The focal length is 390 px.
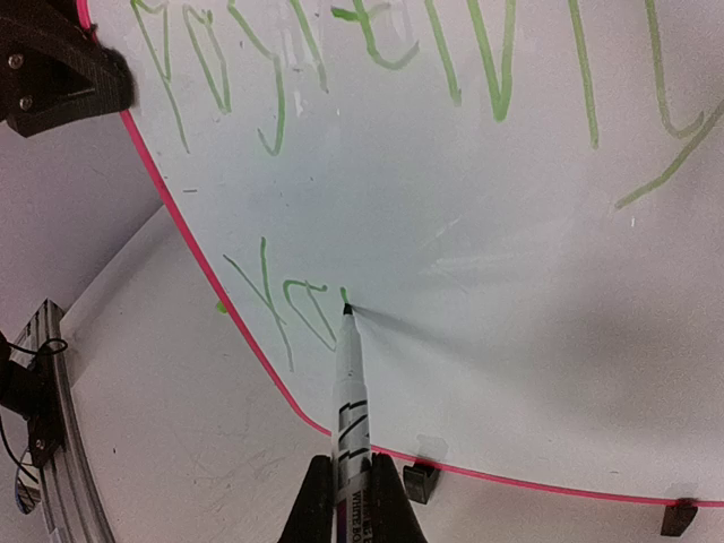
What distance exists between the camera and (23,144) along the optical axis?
0.403 m

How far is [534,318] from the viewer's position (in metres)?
0.107

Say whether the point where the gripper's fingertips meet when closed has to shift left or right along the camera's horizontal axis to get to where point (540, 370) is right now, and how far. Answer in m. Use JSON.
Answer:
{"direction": "right", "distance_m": 0.061}

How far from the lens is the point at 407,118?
8.5 cm

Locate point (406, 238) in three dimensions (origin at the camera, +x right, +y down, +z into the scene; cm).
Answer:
(1.5, -1.0, 10.9)

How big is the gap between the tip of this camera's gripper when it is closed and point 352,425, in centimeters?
1.2

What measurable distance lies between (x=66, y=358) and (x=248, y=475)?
1.255ft

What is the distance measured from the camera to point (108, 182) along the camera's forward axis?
1.760 ft

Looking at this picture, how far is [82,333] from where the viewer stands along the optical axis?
1.527 feet

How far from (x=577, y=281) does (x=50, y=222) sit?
67.0 cm

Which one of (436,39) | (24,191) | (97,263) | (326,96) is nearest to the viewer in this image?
(436,39)

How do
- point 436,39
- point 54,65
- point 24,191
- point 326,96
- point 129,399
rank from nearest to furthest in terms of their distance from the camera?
point 436,39 < point 326,96 < point 54,65 < point 129,399 < point 24,191

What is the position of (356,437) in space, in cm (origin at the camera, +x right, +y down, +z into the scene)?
(0.1, 4.4, 9.8)

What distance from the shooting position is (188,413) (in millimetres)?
318

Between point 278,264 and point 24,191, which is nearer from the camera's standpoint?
point 278,264

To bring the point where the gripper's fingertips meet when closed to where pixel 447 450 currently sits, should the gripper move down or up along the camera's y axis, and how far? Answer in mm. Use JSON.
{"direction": "down", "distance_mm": 43}

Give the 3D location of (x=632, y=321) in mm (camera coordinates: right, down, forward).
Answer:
(81, 14, 92)

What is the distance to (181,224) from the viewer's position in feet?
0.514

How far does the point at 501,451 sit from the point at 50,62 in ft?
0.877

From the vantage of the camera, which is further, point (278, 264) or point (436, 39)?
point (278, 264)

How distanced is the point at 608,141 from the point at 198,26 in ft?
0.354

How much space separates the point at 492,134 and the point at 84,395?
0.509 metres

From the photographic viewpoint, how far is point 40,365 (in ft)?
1.409

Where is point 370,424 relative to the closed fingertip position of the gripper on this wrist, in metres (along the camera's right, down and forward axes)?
(0.007, 0.032, 0.110)

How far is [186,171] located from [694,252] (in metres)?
0.161

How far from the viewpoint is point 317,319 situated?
15.6cm

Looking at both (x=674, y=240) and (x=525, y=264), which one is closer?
(x=674, y=240)
